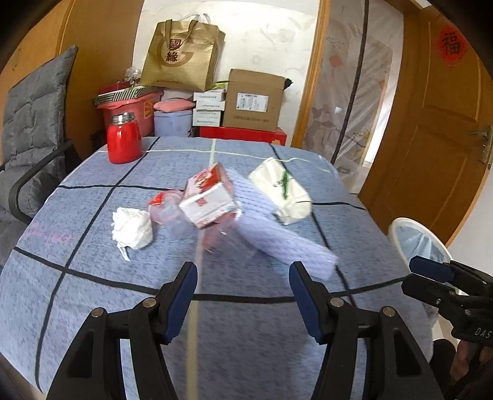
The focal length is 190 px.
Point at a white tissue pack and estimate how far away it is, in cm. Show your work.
Position in the image: (281, 190)
Edge pixels: (258, 166), (304, 218)
Span in the image = sqrt((304 - 258)^2 + (218 - 166)^2) = 69 px
Actual span ≈ 9.5 cm
Distance from the camera = focal length * actual span / span in the image = 190 * 9.5 / 69 = 26.2 cm
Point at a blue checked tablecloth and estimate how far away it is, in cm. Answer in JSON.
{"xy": [92, 277], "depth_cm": 13.6}
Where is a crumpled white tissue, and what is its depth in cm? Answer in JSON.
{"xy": [132, 228], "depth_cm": 16.1}
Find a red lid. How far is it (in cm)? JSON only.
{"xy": [166, 209], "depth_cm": 18.6}
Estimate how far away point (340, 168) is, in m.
1.361
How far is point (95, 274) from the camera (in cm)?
14.0
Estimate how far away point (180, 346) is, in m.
0.112
